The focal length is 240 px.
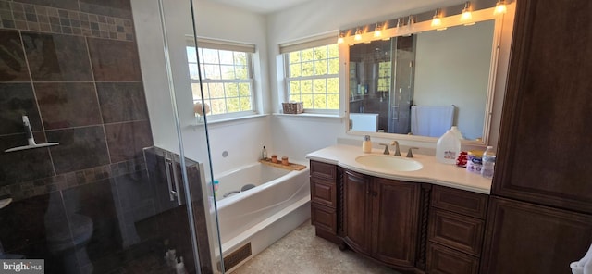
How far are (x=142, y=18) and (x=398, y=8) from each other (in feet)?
6.60

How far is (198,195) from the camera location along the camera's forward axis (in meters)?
1.59

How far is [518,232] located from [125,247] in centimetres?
258

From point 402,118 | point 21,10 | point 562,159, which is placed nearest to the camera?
point 562,159

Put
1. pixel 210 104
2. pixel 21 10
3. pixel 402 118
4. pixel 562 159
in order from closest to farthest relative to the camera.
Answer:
1. pixel 562 159
2. pixel 21 10
3. pixel 402 118
4. pixel 210 104

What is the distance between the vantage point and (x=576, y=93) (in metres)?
1.01

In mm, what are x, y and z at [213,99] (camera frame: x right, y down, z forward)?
(-976, -442, 2775)

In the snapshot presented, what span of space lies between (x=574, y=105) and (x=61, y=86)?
2.76 meters

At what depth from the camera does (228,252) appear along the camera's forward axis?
181cm

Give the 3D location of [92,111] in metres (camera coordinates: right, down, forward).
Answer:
(-1.41, -0.18, 1.63)

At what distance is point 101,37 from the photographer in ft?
5.32

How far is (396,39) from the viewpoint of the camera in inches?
80.1

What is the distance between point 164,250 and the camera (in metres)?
1.82

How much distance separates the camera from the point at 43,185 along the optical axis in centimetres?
150

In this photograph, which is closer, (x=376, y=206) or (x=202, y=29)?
(x=376, y=206)

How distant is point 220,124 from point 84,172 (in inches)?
52.8

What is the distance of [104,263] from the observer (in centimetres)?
175

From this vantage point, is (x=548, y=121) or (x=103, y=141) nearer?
(x=548, y=121)

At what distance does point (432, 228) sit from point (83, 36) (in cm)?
260

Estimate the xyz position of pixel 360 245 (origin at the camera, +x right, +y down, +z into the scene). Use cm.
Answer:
(50, 84, 183)

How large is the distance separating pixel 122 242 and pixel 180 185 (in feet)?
2.49

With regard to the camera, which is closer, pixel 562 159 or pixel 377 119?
pixel 562 159

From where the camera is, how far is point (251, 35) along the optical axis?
2883mm
